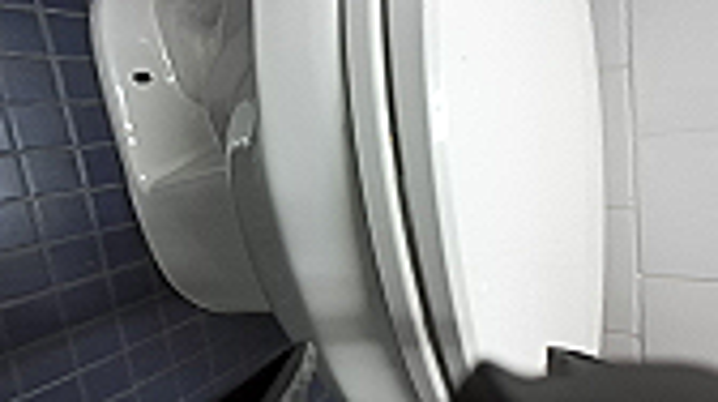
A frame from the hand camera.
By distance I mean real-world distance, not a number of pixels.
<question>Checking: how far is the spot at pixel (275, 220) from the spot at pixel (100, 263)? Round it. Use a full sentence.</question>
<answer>Going straight from the spot at pixel (275, 220) to the spot at pixel (100, 263) covers 0.40 metres.</answer>
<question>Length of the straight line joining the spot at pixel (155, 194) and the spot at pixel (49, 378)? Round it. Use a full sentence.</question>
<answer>The distance from the spot at pixel (155, 194) to the spot at pixel (49, 378) is 0.24 metres.</answer>
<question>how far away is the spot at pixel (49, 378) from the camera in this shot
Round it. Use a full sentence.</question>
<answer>From the lens, the spot at pixel (49, 378) is about 0.44 metres away.</answer>
